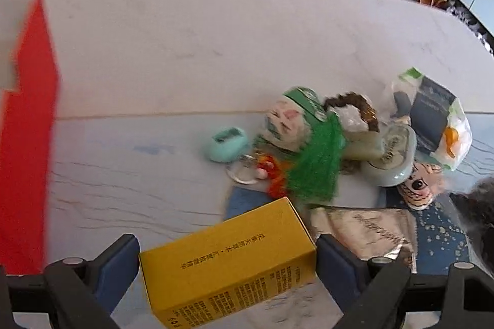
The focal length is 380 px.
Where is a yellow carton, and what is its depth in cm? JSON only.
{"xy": [229, 271], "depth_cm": 12.9}
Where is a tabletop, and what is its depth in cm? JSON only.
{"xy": [181, 27], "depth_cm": 44.6}
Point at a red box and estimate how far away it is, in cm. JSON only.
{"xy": [29, 138], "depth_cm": 25.1}
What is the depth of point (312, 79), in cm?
42.0
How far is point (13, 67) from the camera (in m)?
0.227
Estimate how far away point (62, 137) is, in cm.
32.4
